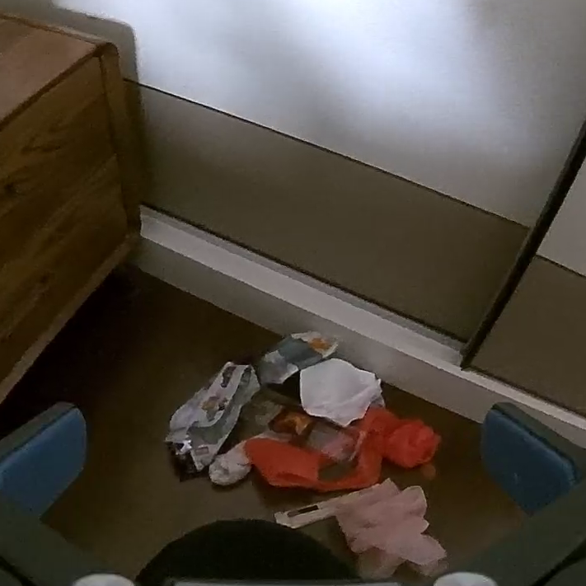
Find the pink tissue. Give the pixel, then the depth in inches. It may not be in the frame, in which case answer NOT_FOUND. (391,524), 35.0 inches
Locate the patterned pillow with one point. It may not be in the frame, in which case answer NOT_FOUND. NOT_FOUND
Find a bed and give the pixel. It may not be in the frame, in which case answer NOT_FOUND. NOT_FOUND
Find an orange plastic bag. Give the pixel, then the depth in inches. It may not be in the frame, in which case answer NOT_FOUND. (402,440), 38.7 inches
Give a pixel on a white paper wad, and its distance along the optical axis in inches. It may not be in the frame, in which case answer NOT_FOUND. (335,390), 39.7 inches
